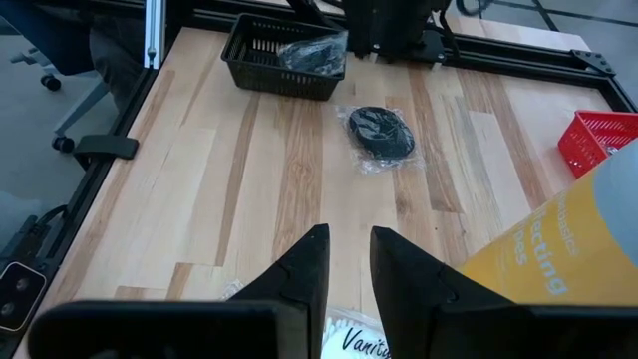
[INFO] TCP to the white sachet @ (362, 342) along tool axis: 10.5 centimeters
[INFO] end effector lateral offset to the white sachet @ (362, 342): right by 2.4 centimeters
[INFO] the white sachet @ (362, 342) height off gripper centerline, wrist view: down by 16.2 centimeters
